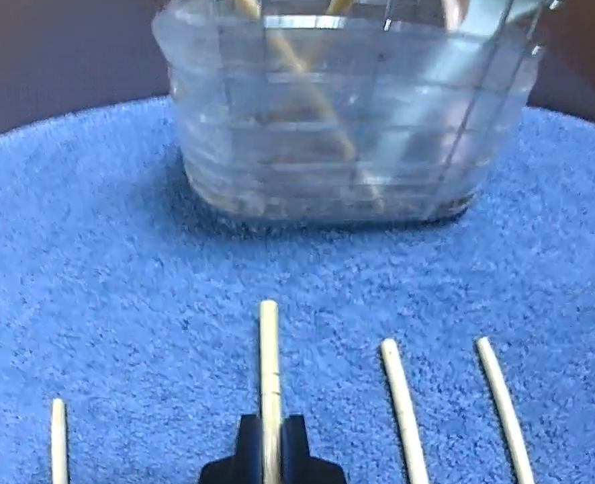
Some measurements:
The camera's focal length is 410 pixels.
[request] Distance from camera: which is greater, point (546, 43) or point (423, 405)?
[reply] point (546, 43)
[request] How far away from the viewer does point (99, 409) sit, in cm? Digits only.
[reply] 12.7
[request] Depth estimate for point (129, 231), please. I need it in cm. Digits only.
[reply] 17.9
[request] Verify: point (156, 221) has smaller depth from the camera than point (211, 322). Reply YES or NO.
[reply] NO
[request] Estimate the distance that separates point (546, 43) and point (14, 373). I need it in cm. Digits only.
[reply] 38.9
